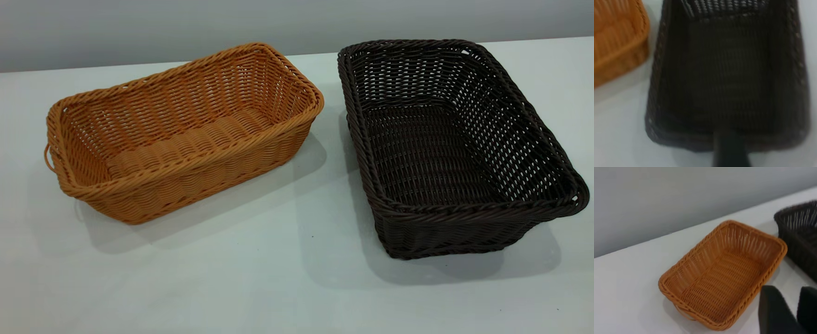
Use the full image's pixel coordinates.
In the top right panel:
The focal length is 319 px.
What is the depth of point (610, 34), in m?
0.67
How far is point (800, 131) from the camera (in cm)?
35.8
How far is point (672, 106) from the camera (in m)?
0.47
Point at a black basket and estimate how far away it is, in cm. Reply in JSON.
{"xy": [731, 54], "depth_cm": 54.2}
